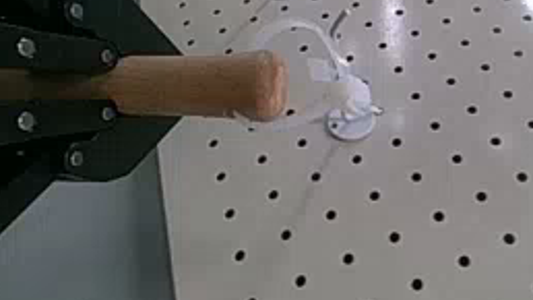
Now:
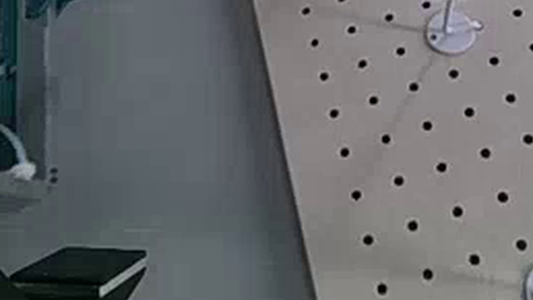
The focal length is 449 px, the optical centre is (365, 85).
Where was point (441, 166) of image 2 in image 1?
[347, 259]
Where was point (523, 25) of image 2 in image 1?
[423, 107]
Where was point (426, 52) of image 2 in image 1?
[328, 141]
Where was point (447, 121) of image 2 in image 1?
[351, 207]
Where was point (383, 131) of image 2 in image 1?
[283, 226]
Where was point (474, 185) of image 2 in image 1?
[384, 275]
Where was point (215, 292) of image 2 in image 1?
out of view
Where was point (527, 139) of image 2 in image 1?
[438, 218]
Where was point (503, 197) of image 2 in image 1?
[418, 286]
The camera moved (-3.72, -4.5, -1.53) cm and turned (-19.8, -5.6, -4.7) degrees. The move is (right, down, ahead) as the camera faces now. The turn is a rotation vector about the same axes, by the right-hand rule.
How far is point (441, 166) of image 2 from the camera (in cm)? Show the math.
In image 1: (347, 259)
Lens distortion: small
Without the rotation = (347, 259) rotated by (19.8, 5.6, 4.7) degrees = (384, 96)
Parallax in y = 96 − 166 = -70 px
Pixels from centre = 96 − 85 = 11 px
Depth = (focal length × move down − pixels from centre × move ahead) ÷ parallax = (449 × (-4.5) − 11 × (-1.53)) ÷ (-70) = (-2020.5 − (-16.83)) ÷ (-70) = -2003.67 ÷ (-70) = 28.6 cm
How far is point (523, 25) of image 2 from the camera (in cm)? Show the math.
In image 1: (423, 107)
Lens distortion: small
Without the rotation = (423, 107) rotated by (19.8, 5.6, 4.7) degrees = (477, -46)
Parallax in y = -46 − 25 = -71 px
Pixels from centre = -46 − 85 = -131 px
Depth = (focal length × move down − pixels from centre × move ahead) ÷ parallax = (449 × (-4.5) − (-131) × (-1.53)) ÷ (-71) = (-2020.5 − 200.43) ÷ (-71) = -2220.93 ÷ (-71) = 31.3 cm
